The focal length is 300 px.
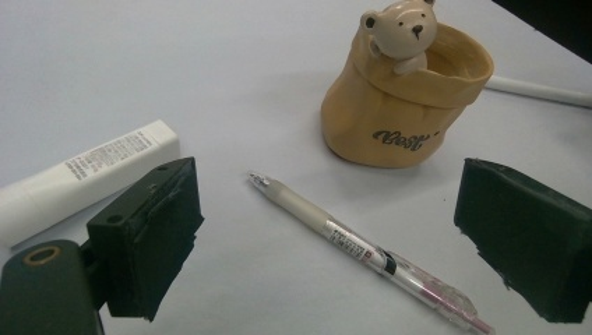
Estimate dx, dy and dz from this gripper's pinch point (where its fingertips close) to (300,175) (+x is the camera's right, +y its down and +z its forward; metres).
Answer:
(-0.007, 0.003, 0.081)

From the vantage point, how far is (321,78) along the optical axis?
264 mm

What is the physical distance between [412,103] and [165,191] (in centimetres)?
13.5

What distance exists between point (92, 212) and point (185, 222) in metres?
0.097

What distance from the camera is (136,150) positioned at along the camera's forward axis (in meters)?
0.157

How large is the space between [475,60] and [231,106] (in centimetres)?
16.1

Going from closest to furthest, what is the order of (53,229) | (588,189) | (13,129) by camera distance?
(53,229) < (13,129) < (588,189)

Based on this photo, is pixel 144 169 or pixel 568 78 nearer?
pixel 144 169

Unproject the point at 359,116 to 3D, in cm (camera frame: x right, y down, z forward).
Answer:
(3.7, -3.0, 17.9)

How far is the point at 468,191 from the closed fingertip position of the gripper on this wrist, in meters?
0.047

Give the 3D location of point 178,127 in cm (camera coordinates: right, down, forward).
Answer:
(-7.7, -2.6, 19.9)

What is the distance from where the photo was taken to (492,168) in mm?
83

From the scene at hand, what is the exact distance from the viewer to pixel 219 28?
28.5cm

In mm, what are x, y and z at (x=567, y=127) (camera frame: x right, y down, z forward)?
(262, -38, 290)

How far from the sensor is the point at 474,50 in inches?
7.12

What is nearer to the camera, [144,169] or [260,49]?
[144,169]

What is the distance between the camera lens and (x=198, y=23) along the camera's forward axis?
0.932 ft

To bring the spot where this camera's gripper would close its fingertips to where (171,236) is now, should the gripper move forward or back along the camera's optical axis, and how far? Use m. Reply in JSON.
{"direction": "back", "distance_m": 0.033}

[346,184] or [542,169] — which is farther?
[542,169]

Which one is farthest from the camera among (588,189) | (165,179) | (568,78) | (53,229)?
(568,78)

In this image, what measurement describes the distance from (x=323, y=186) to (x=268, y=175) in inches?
1.37

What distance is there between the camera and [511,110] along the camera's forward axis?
291 mm

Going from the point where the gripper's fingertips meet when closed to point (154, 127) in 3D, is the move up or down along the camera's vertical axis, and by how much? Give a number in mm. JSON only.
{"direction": "up", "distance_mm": 24}

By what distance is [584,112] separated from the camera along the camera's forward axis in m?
0.316

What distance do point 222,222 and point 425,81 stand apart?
128mm

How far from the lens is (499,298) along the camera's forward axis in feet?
0.541

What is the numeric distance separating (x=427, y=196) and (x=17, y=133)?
0.830ft
